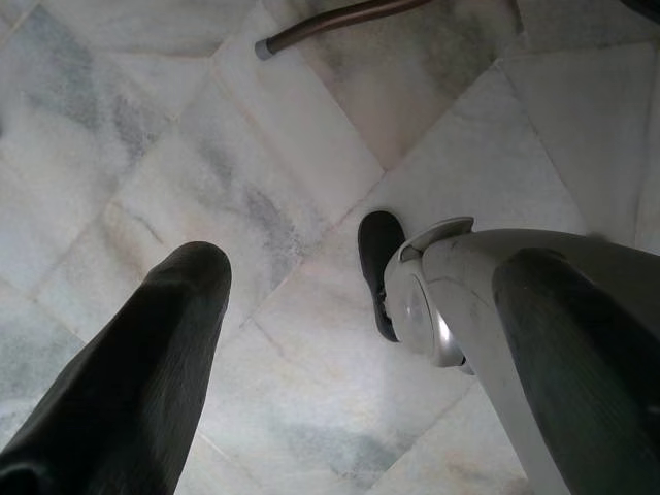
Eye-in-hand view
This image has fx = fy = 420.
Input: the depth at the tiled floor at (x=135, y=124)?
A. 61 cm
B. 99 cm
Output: A
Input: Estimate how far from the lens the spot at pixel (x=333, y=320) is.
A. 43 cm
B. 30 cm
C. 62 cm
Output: C
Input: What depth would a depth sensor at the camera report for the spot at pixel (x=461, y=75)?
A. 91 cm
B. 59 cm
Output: B
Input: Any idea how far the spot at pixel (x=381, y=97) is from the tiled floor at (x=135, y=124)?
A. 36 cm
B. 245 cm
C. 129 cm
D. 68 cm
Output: A
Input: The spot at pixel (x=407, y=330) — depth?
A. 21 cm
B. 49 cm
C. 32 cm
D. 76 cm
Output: C
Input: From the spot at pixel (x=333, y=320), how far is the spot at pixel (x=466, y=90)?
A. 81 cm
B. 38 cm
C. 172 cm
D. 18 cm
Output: B
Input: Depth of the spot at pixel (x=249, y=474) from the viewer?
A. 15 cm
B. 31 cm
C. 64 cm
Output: C
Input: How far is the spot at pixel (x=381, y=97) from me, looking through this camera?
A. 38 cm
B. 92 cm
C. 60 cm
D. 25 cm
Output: C
